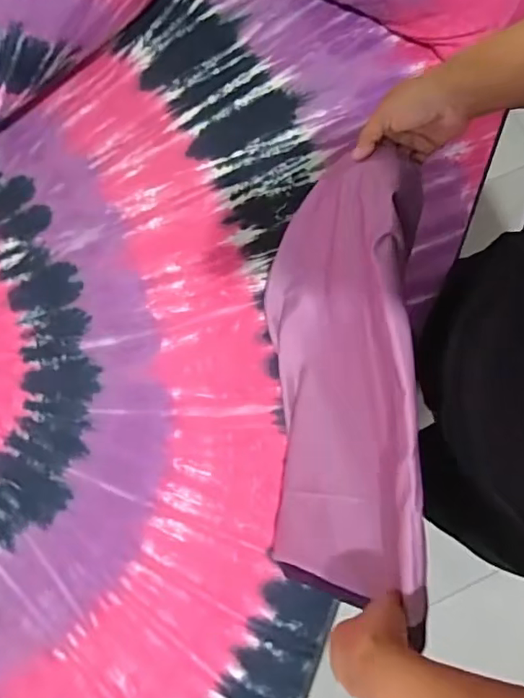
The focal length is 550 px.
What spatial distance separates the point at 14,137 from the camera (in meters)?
0.82

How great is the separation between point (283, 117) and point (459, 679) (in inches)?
28.42

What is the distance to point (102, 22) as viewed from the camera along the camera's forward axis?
746mm

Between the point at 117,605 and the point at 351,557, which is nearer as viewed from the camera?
the point at 351,557

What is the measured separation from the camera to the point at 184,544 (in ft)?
2.48

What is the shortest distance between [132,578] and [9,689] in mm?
195

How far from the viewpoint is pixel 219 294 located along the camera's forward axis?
78.3cm

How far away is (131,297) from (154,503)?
283mm

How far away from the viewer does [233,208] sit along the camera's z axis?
0.80 meters

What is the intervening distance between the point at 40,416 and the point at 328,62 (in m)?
0.69

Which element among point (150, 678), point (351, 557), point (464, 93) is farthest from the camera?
point (150, 678)

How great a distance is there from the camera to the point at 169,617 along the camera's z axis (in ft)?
2.47

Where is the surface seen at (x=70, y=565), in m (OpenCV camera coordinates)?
(-0.249, 0.273, 0.763)

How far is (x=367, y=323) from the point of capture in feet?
1.87

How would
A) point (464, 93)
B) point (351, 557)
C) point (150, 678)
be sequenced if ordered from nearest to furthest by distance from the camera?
point (464, 93), point (351, 557), point (150, 678)

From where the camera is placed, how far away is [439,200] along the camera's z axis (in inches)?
30.91

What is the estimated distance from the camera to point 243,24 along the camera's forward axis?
2.703 ft

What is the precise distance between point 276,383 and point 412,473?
289mm

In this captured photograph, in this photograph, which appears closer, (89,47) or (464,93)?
(464,93)

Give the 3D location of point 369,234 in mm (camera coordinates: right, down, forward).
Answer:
(107, -117, 527)

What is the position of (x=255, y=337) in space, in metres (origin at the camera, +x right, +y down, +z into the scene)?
(-0.009, -0.023, 0.777)

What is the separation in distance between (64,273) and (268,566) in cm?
49.1
